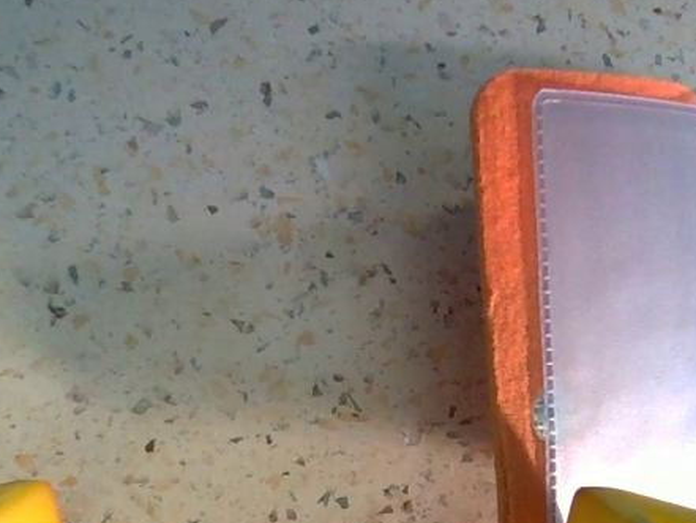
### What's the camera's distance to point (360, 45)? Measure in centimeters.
Roughly 11.7 cm.

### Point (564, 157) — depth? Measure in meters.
Roughly 0.097 m from the viewpoint.

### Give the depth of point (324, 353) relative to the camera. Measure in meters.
I'd say 0.112 m.

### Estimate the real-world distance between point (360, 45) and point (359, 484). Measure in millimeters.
Around 82 mm.

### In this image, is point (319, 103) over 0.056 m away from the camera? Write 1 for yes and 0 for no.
1

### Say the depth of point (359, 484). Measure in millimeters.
Looks like 113 mm.

